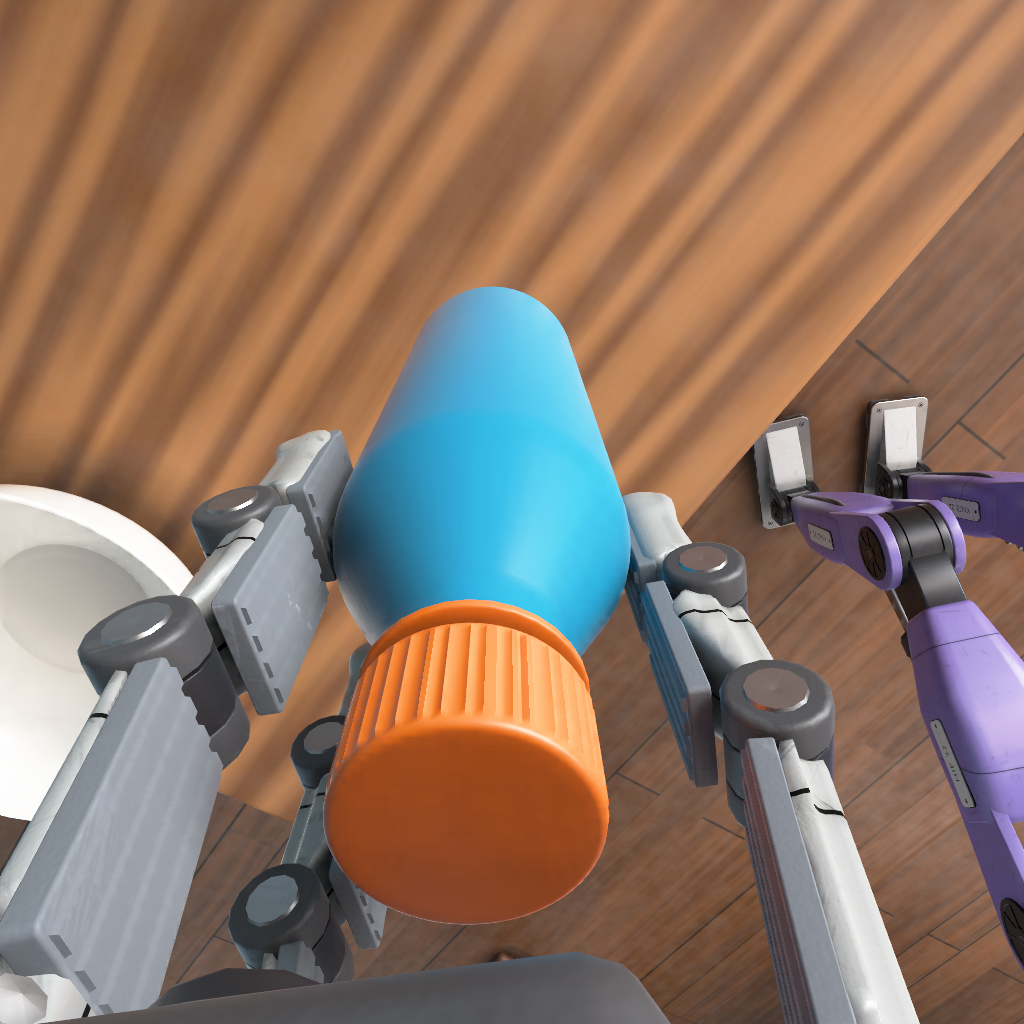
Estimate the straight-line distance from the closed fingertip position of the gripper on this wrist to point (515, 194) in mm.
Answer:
343

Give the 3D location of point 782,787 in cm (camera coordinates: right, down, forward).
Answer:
(3.2, 3.3, 8.8)

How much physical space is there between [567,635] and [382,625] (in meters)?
0.03

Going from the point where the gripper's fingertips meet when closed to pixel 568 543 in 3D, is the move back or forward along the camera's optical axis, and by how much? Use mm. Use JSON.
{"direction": "back", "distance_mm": 37}

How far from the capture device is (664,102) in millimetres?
410

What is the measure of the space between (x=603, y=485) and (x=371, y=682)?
0.06 meters

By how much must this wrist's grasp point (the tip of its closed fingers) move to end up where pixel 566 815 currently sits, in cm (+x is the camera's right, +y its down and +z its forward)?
(0.8, 1.4, -7.2)

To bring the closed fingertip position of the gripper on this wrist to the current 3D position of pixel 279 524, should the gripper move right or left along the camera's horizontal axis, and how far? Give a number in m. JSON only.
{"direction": "left", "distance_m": 0.034}

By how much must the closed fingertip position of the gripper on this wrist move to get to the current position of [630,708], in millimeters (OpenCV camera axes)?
(257, 404, 1441)

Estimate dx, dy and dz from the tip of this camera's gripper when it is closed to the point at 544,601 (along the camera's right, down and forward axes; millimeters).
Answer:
(7, -6, -46)

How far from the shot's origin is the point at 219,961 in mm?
1929

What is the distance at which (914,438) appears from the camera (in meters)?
1.30

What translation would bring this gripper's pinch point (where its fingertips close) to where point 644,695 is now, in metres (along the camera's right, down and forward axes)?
(0.285, 0.372, 1.426)

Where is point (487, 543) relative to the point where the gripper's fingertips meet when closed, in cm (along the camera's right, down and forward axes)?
(-0.1, -1.5, -4.4)

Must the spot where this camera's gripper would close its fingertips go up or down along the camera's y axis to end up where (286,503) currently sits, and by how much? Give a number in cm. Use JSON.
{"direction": "up", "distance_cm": 2.1}

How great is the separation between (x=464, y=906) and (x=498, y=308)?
0.536ft

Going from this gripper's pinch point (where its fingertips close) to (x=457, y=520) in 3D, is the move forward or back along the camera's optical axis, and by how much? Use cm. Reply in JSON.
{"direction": "back", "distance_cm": 4.1}

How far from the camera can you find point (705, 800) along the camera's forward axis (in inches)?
67.62

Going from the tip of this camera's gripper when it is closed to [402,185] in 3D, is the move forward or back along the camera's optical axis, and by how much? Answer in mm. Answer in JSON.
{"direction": "forward", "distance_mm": 273}

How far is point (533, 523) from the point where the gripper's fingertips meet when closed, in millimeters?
44
